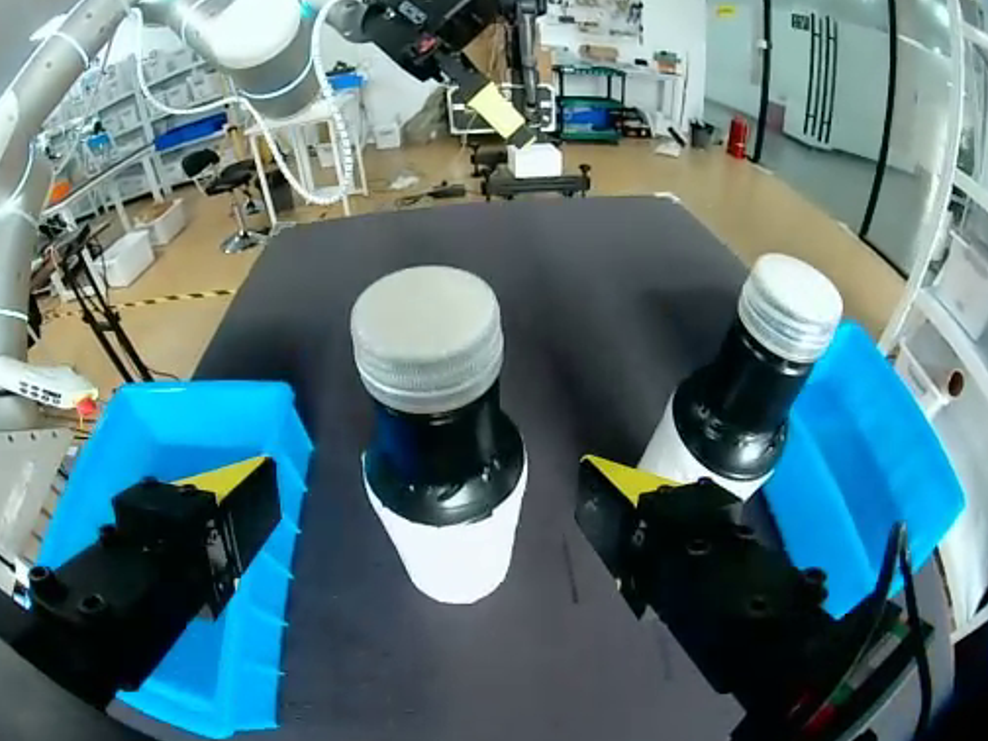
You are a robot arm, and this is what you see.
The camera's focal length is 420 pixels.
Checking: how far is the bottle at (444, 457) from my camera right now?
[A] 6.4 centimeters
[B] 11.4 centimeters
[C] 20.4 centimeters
[B] 11.4 centimeters
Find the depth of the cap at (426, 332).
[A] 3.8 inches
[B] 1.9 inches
[A] 3.8 inches
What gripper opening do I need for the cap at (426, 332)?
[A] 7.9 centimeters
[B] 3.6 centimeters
[B] 3.6 centimeters
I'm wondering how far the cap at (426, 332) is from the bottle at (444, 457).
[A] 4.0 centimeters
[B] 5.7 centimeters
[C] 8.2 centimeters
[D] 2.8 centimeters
[A] 4.0 centimeters
